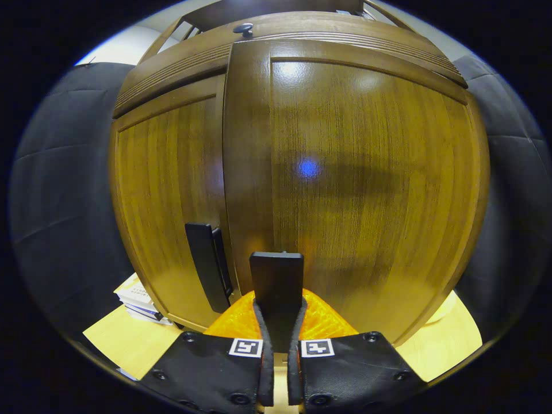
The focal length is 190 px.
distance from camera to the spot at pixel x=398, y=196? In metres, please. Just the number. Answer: 0.172
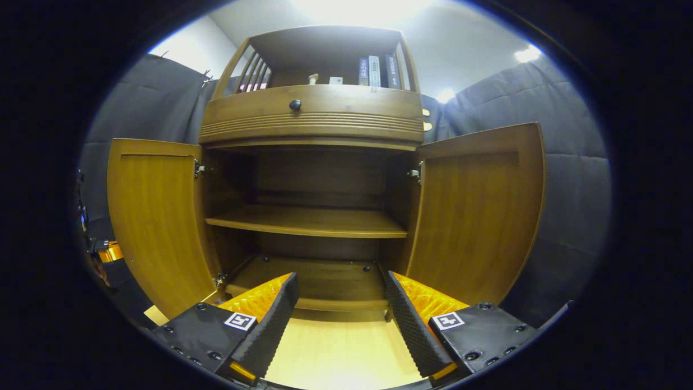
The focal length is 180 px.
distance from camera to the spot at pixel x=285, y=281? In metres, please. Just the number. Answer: 0.121
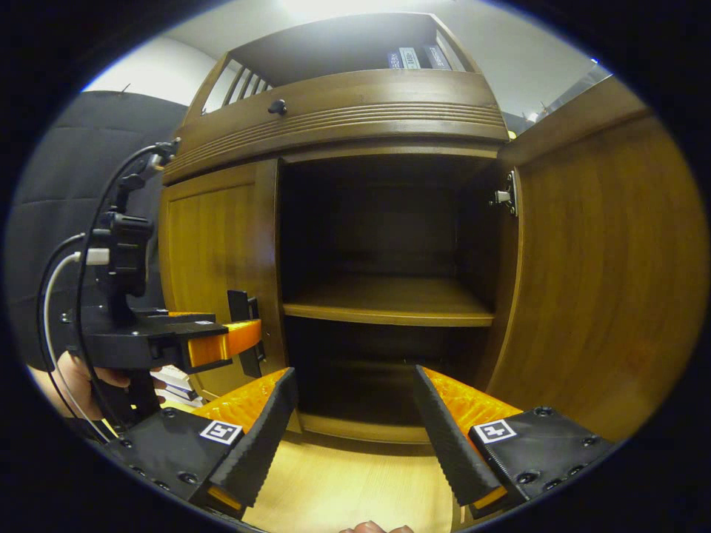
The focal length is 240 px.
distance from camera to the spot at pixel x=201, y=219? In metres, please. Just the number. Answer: 0.313
